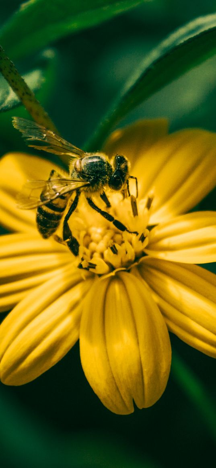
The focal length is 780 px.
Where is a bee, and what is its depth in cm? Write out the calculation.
Pixel: (75, 182)
Opposite edges: (13, 119), (135, 234)
Size in the image = √((135 - 13)² + (234 - 119)²) = 168 px
True size ≈ 1.9 cm
Depth = focal length × true size / size in the image = 780 × 1.9 / 168 = 8.8 cm
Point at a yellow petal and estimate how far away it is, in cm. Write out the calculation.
Pixel: (124, 343)
Opposite edges: (115, 276), (132, 411)
Size in the image = √((132 - 115)² + (411 - 276)²) = 136 px
True size ≈ 1.4 cm
Depth = focal length × true size / size in the image = 780 × 1.4 / 136 = 8.0 cm
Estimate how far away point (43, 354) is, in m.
0.08
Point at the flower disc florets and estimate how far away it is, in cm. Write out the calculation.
Pixel: (108, 238)
Opposite edges: (79, 261), (151, 200)
Size in the image = √((151 - 79)² + (261 - 200)²) = 94 px
True size ≈ 1.1 cm
Depth = focal length × true size / size in the image = 780 × 1.1 / 94 = 9.1 cm
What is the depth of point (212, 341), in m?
0.08
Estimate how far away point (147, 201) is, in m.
0.09
